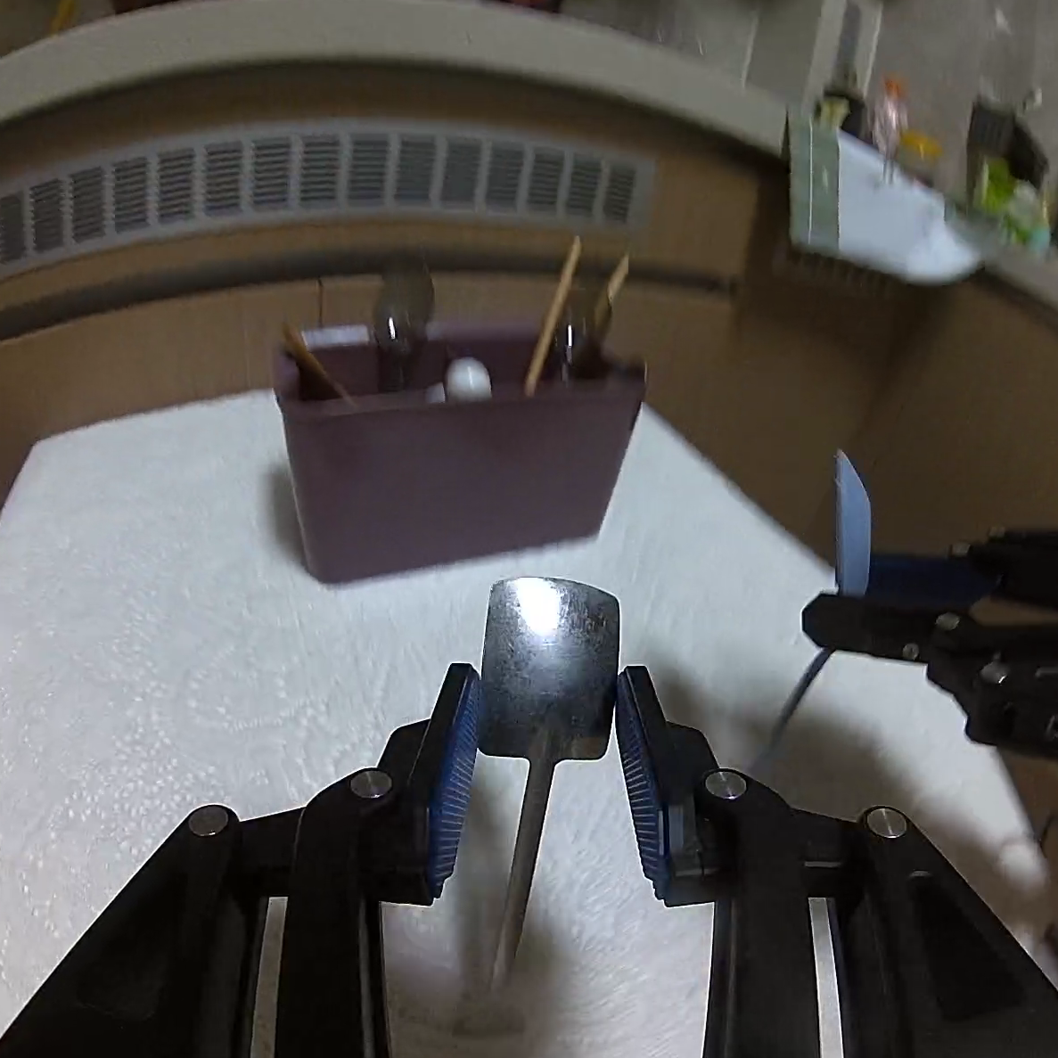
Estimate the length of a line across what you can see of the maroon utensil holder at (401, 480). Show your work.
Real size ~ 14.4 cm
Opposite edges: (450, 325), (490, 554)
Size in the image = sqrt((490 - 450)**2 + (554 - 325)**2) = 232 px
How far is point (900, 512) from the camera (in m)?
0.82
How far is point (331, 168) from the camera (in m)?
0.34
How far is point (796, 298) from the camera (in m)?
0.64
